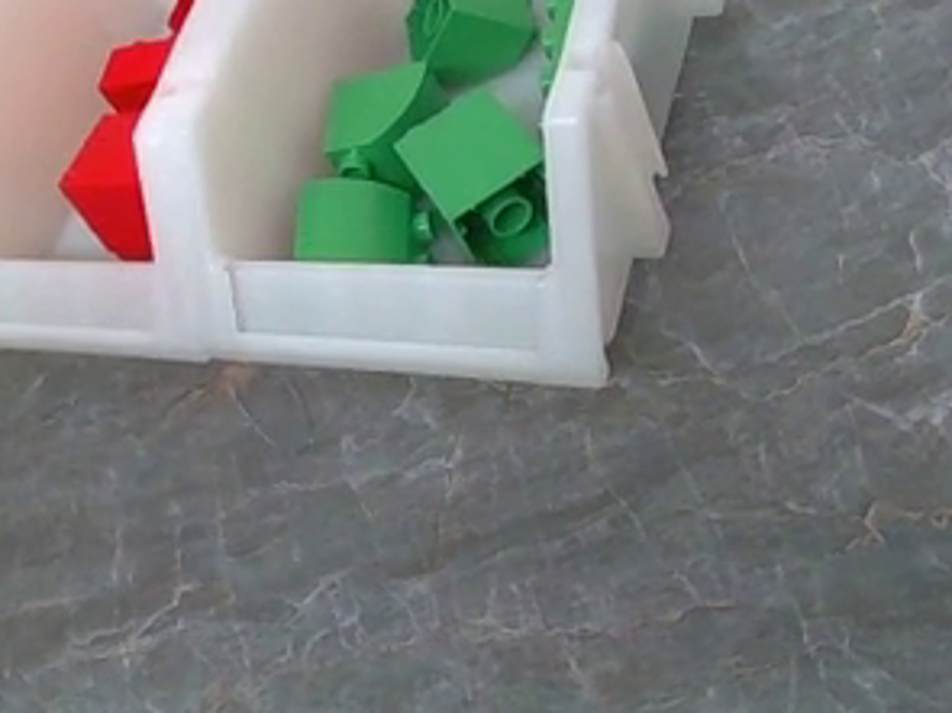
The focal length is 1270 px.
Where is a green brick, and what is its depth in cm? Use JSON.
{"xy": [375, 108], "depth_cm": 37.6}
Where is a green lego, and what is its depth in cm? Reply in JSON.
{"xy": [469, 17], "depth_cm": 39.2}
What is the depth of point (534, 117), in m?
0.39
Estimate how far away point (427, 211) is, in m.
0.38
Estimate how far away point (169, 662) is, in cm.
35.0
